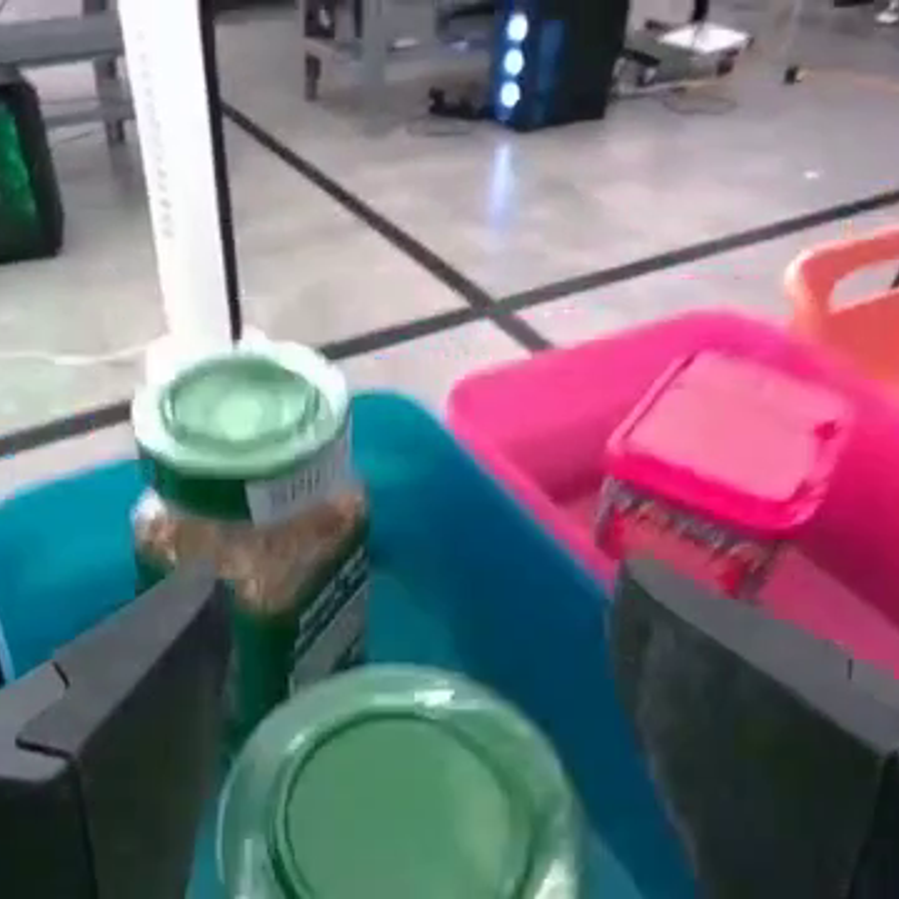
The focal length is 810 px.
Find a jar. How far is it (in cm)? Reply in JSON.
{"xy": [253, 503], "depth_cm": 15.5}
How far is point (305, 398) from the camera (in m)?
0.168
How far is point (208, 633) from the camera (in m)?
0.089
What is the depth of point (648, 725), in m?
0.093
